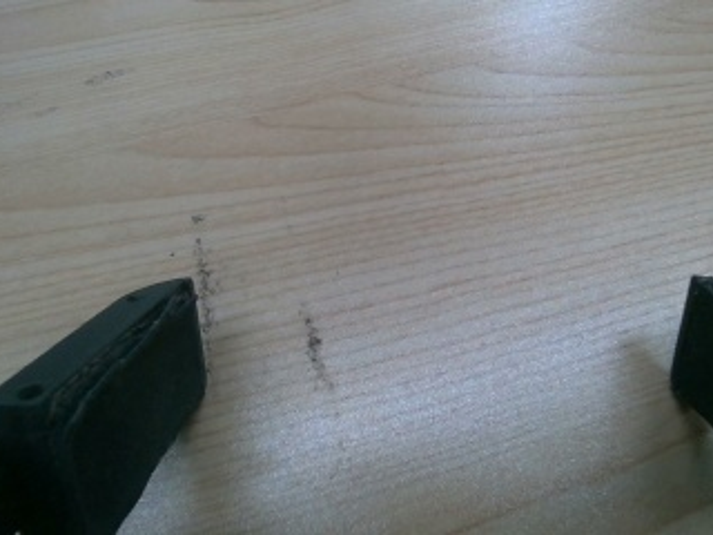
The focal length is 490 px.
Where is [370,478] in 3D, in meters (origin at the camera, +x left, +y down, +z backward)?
(-0.003, 0.043, -0.098)

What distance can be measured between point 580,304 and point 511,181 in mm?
36

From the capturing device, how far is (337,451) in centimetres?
10.0

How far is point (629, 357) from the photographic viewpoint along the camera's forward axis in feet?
0.343

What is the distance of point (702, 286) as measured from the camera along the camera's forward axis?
0.079 m

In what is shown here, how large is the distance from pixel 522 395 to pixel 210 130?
0.105 m

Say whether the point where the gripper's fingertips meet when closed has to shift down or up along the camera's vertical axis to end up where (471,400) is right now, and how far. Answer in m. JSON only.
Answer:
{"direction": "down", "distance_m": 0.021}

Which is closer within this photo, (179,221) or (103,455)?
(103,455)

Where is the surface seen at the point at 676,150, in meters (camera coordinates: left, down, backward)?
(-0.086, -0.032, -0.125)

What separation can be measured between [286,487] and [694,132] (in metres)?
0.137

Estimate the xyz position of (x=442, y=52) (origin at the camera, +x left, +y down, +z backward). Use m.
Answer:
(-0.025, -0.064, -0.141)

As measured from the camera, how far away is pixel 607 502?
0.093m

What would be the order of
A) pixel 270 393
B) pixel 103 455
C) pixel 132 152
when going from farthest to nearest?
pixel 132 152 > pixel 270 393 > pixel 103 455

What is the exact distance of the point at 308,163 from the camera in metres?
0.128

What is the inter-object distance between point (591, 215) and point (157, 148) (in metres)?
0.115

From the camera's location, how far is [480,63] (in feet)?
0.455

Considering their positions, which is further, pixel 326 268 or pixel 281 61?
pixel 281 61

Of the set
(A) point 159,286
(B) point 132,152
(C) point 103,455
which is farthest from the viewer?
(B) point 132,152

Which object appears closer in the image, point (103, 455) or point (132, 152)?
point (103, 455)

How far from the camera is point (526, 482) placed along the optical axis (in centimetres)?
9.5

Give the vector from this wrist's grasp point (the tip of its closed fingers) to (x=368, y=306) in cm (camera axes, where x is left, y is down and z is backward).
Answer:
(1.4, 0.1, 0.1)

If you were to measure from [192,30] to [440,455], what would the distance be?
14.0 cm

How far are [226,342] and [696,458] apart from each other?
0.339 ft

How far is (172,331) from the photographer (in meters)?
0.079

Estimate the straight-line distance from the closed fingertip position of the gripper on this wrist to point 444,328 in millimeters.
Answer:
8

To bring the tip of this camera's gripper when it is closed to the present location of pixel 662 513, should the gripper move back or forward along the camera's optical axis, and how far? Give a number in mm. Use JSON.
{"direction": "back", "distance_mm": 21}

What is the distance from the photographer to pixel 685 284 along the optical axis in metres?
0.111
